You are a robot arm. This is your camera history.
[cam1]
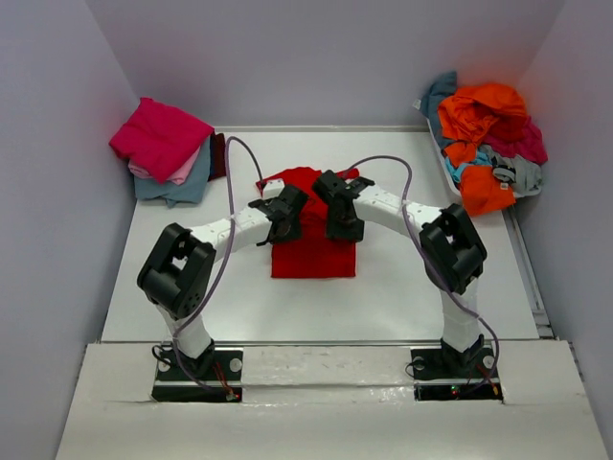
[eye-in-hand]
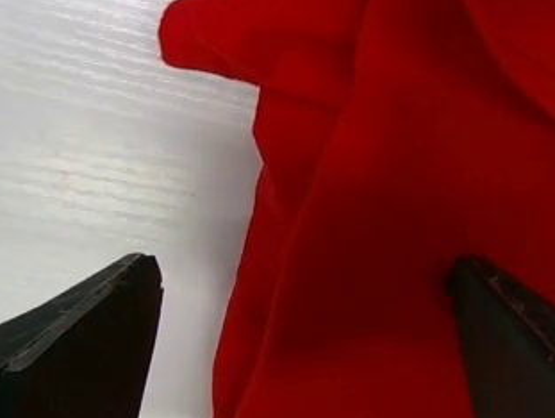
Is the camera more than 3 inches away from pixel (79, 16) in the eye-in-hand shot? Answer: Yes
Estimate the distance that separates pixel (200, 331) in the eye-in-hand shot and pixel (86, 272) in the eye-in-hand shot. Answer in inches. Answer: 1.3 inches
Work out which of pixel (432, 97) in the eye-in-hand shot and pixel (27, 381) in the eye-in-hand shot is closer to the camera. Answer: Pixel (27, 381) in the eye-in-hand shot
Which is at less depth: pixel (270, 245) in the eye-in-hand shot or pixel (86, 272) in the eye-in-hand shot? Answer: Pixel (270, 245) in the eye-in-hand shot
